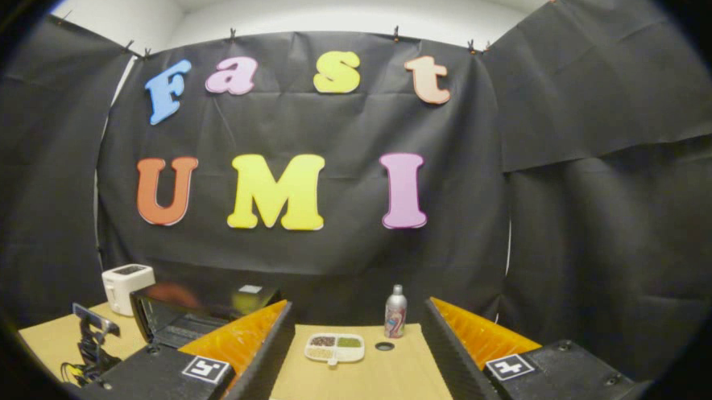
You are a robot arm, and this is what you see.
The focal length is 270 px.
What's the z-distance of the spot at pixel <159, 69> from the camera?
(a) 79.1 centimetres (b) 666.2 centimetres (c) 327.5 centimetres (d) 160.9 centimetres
a
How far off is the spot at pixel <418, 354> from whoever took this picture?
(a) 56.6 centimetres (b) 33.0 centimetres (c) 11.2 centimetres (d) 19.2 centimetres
a
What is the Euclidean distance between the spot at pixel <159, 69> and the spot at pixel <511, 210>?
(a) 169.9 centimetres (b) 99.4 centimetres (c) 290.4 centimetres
a
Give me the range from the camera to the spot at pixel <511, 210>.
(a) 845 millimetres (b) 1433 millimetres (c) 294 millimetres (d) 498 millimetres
a
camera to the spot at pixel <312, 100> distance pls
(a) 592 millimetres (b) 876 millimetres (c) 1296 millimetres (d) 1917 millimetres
b
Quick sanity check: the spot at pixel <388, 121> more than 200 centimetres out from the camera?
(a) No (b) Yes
a
